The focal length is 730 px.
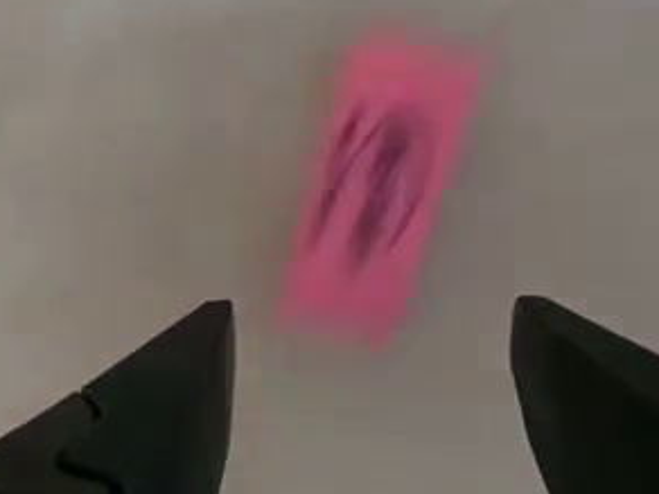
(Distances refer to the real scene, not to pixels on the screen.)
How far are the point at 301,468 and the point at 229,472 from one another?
0.014m

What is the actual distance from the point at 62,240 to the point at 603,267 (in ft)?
0.318

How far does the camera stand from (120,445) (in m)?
0.063

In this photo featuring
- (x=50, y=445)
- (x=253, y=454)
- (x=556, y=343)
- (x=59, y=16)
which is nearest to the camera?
(x=50, y=445)

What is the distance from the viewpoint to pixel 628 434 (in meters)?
0.077

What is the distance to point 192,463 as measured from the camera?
8.1 centimetres

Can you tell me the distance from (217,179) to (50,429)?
0.067 meters

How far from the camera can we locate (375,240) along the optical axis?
12.8 cm

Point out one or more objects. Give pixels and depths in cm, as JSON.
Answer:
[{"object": "pink eraser", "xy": [378, 195], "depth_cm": 12.6}]

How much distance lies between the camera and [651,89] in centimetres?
12.5

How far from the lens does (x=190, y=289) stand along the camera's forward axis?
131mm

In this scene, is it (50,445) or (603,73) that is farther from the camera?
(603,73)

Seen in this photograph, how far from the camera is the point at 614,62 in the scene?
12.4cm

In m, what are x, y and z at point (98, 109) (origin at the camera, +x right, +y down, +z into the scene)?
(-0.040, -0.024, 0.122)

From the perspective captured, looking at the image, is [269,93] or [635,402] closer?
[635,402]

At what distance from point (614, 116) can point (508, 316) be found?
4.0 centimetres

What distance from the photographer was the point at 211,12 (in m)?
0.119

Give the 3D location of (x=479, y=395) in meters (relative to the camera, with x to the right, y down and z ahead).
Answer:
(0.028, 0.027, 0.139)
